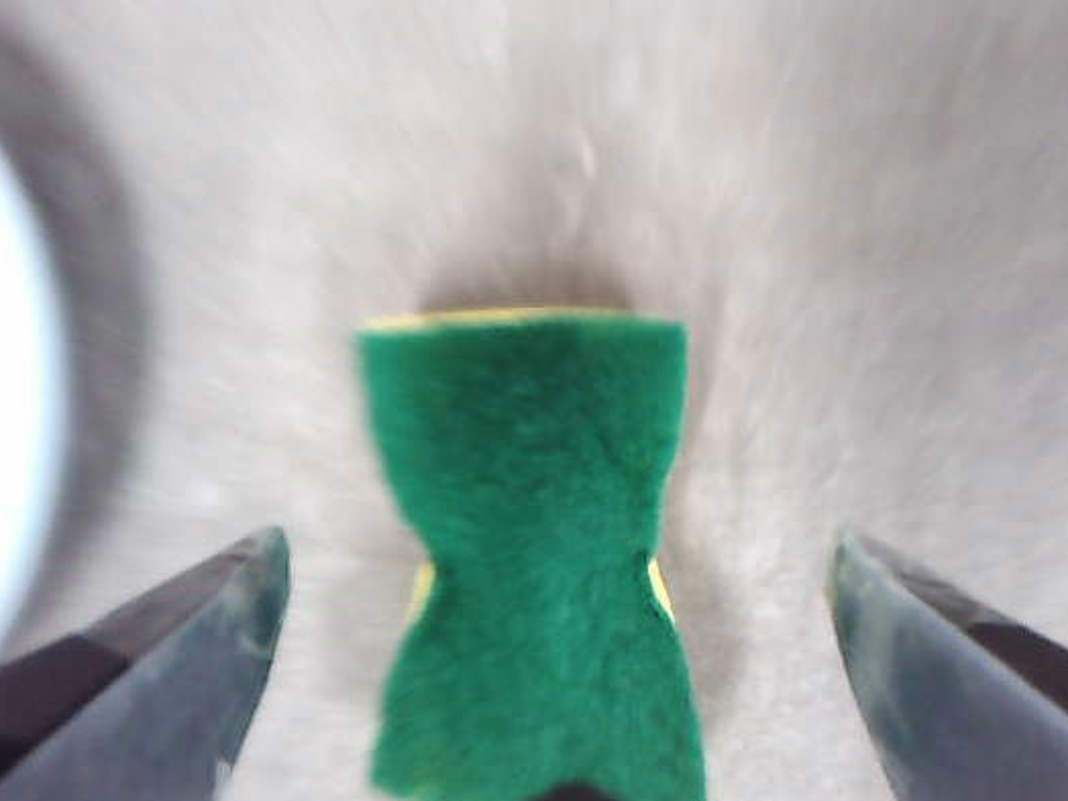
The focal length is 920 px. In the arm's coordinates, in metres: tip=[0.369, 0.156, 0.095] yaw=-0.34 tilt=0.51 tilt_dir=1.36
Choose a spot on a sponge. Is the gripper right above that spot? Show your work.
Sponge: at (530, 547)
Where the gripper would land: (573, 537)
Error right in the image ≈ -0.009 m
Error up in the image ≈ -0.002 m
Image right, in the arm's axes = (cos(yaw), sin(yaw)) = (cos(-0.34), sin(-0.34)) = (0.943, -0.333)
Image up, in the arm's axes = (-sin(yaw), cos(yaw)) = (0.333, 0.943)
Move = error right · image right + error up · image up = -0.009 · (0.943, -0.333) + (-0.002) · (0.333, 0.943) = (-0.009, 0.001) m
New position = tip + move = (0.369, 0.156) + (-0.009, 0.001) = (0.360, 0.157) m
Distance to move = √((-0.009)² + 0.001²) = 0.009 m
Lined up (within 0.02 m)? 0.009 < 0.02, so yes
